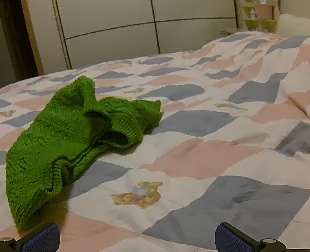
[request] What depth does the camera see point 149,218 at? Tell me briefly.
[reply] Along the camera's viewing axis, point 149,218 is 28 cm out.
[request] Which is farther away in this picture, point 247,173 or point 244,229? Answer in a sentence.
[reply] In this photo, of point 247,173 and point 244,229, the more distant one is point 247,173.
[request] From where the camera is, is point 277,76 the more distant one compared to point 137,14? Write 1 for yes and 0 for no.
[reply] 0
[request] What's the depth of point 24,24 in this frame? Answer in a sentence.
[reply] Relative to the camera, point 24,24 sits at a depth of 314 cm.
